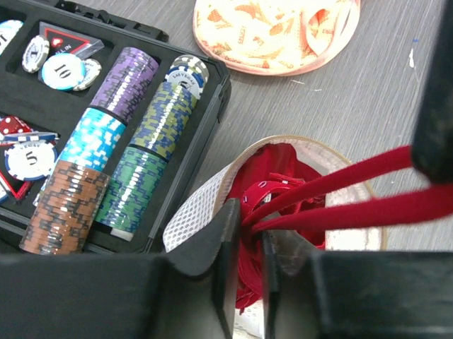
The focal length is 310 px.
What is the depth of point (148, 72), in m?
0.29
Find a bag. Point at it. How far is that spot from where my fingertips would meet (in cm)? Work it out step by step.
Where the fingertips would meet: at (248, 208), depth ≈ 14.9 cm
Bag: at (273, 38), depth ≈ 34.7 cm
Forward = object depth − fingertip depth = 34.7 − 14.9 = 19.8 cm
Right of the fingertips ≈ 2.5 cm
Down from the fingertips ≈ -16.9 cm
Distance = √(forward² + right² + down²) = √(19.8² + 2.5² + (-16.9)²) = 26.2 cm
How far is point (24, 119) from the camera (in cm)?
28.6
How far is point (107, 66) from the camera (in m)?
0.30
